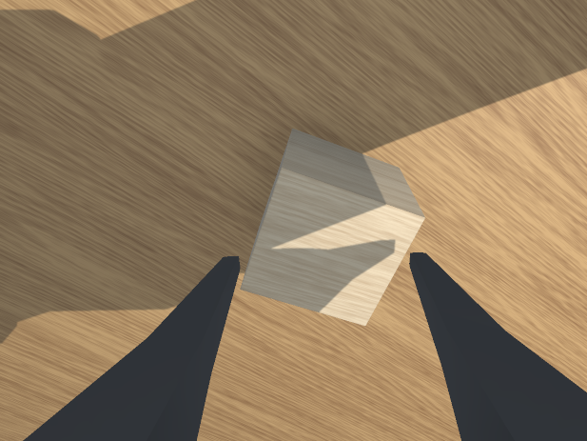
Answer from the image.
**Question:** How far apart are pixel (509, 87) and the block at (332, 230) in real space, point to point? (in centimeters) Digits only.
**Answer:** 12.2

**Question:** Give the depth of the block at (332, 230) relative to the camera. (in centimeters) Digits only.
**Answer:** 16.6

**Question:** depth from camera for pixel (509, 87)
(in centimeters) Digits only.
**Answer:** 19.3

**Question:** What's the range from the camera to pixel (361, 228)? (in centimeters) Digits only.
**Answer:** 16.4

